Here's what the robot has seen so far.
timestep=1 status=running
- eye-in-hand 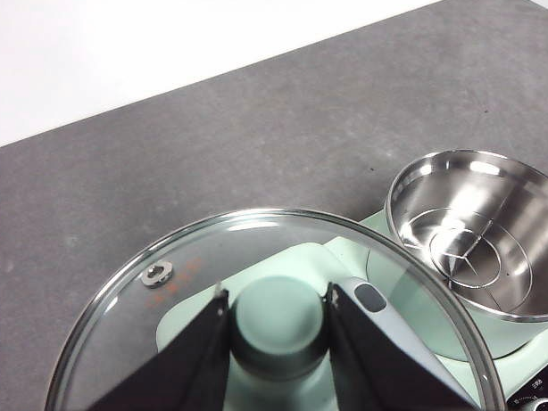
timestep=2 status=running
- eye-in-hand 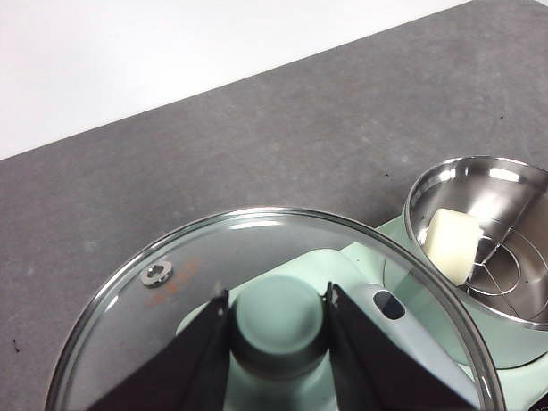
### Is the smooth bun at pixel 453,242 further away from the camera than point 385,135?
no

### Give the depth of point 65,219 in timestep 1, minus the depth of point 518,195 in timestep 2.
11.2 cm

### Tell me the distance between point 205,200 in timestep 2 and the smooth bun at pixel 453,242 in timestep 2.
29.3 cm

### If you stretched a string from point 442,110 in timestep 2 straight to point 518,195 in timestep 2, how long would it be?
28.2 cm

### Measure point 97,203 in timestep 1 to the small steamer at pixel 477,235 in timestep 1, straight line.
41.7 cm

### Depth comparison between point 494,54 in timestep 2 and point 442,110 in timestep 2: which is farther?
point 494,54 in timestep 2

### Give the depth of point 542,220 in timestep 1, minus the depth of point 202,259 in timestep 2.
15.4 cm

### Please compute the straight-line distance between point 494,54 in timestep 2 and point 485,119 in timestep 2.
18.4 cm

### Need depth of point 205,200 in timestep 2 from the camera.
50.4 cm

